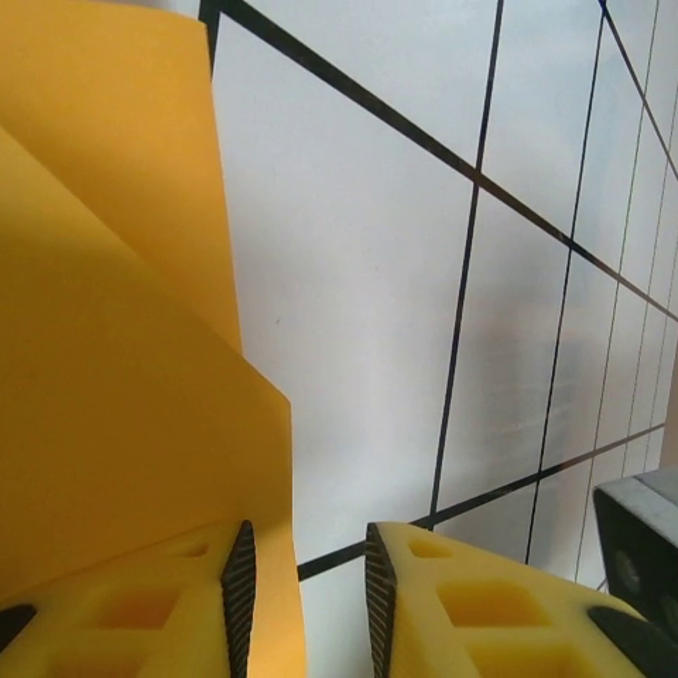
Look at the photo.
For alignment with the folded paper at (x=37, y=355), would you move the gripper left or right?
Left
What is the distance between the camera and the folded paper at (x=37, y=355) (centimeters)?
~6.5 cm
